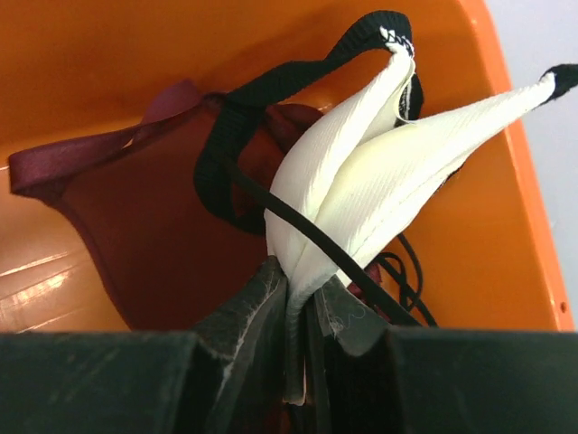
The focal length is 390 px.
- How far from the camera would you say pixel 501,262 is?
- 209 millimetres
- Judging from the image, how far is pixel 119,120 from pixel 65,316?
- 96 millimetres
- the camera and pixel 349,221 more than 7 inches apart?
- no
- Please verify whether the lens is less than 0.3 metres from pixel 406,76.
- yes
